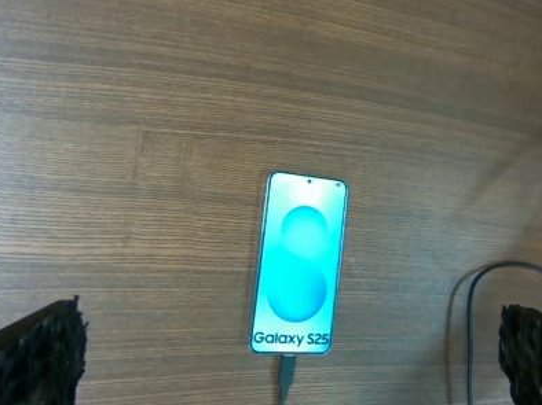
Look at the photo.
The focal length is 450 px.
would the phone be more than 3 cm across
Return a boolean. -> true
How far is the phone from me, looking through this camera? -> 37.2 cm
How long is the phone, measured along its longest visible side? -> 14.3 cm
